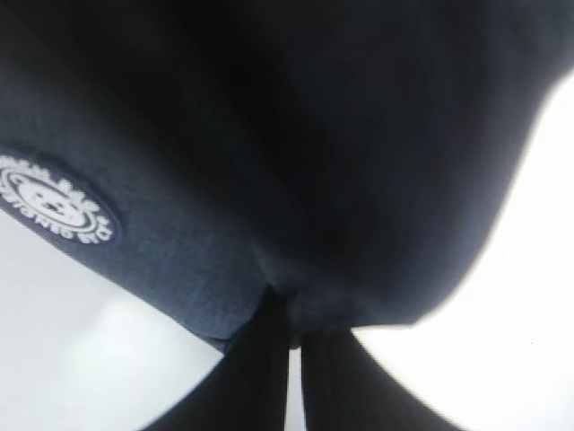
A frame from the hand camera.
Measure how much further back point (473,400) is relative to point (375,408). Roughly is fine. Use a full sentence.
Compared with point (375,408), point (473,400) is farther from the lens by 0.18 m.

Measure how much further back point (570,181) is relative to point (94,354). Roughly is fine. Use a full sentence.
Compared with point (94,354), point (570,181) is farther from the lens by 0.06 m.

What depth would a depth sensor at the camera report for point (56,324)? Roughly is fine. Use a full sentence.
Point (56,324) appears at a camera distance of 0.22 m.

Quick one: depth of point (480,340)? Roughly is fine. Use a full sentence.
Looking through the camera, point (480,340) is about 0.25 m away.

Tell me how far into the scene point (151,351) sits, measured from the camera. Roughly is fine. Use a full sentence.
The distance from the camera to point (151,351) comes out to 0.22 m.

Estimate the real-world distance between point (375,408) and point (570,181). Roughly is fine. Use a full sentence.
The Euclidean distance from point (375,408) to point (570,181) measures 0.28 m.

